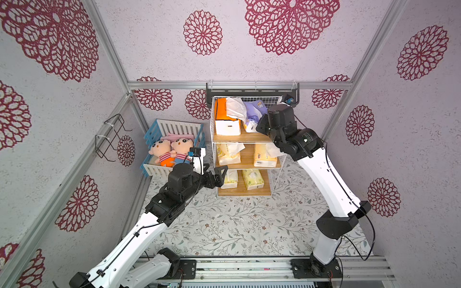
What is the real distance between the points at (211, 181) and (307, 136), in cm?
32.3
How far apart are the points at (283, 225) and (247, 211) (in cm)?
18.7
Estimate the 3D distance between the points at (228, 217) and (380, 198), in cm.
70.7
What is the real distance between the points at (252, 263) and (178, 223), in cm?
39.4
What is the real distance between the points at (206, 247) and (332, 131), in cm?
104.2
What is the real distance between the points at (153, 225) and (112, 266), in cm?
11.2
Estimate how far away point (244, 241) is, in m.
0.834
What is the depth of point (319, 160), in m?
0.456
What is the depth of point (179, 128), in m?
1.086
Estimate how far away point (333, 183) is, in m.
0.448
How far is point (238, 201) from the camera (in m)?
0.966
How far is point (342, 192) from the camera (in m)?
0.448
